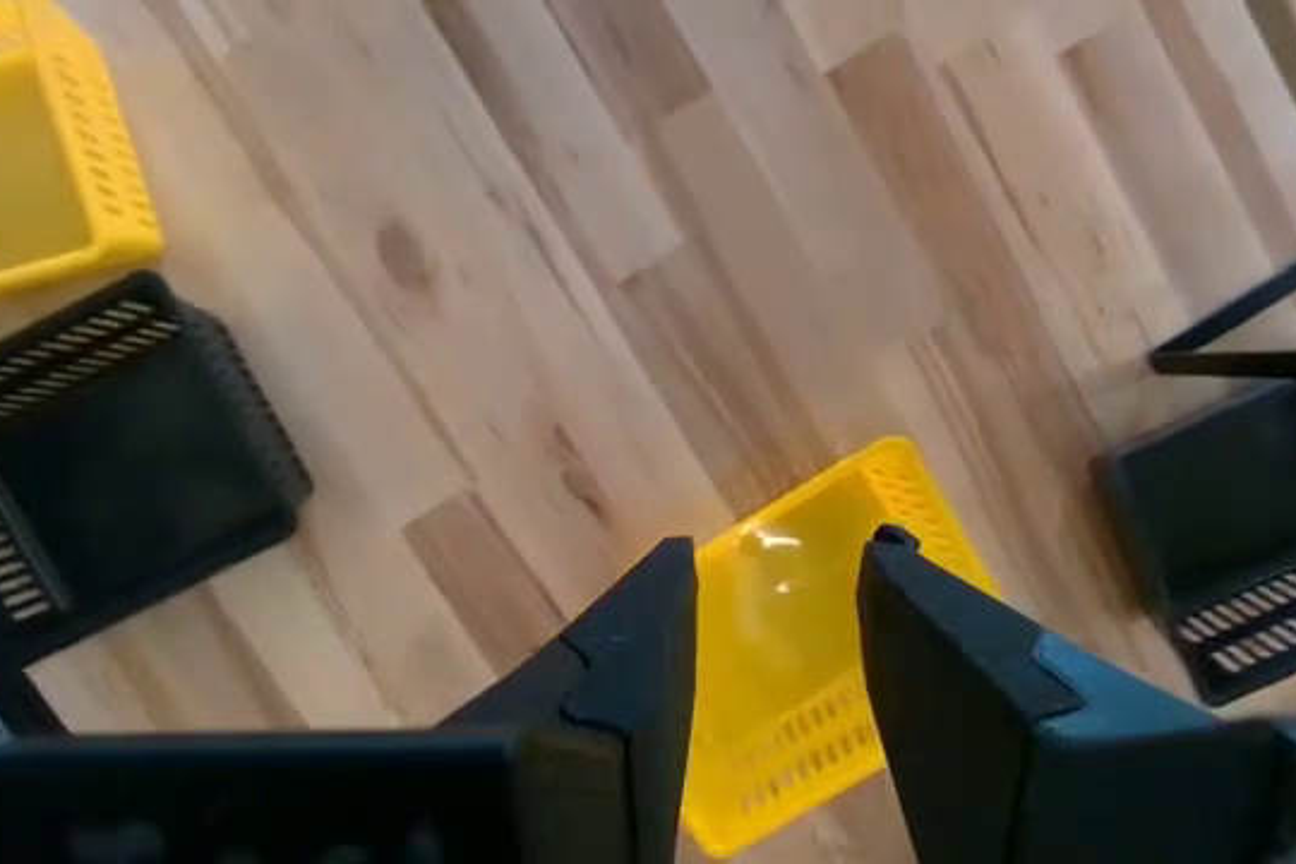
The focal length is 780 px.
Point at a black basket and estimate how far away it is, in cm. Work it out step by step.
Location: (121, 478)
Edge pixels: (2, 342), (134, 611)
Size in the image = √((134 - 2)² + (611 - 342)²) = 300 px
Physical size ≈ 12.2 cm
Distance from the camera = focal length · physical size / size in the image = 780 · 12.2 / 300 = 31.7 cm
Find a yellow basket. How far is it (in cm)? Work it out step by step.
Location: (781, 745)
Edge pixels: (736, 526), (879, 770)
Size in the image = √((879 - 736)² + (770 - 526)²) = 283 px
Physical size ≈ 11.7 cm
Distance from the camera = focal length · physical size / size in the image = 780 · 11.7 / 283 = 32.2 cm
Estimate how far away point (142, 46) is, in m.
0.325
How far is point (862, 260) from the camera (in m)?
0.344
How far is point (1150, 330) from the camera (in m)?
0.353
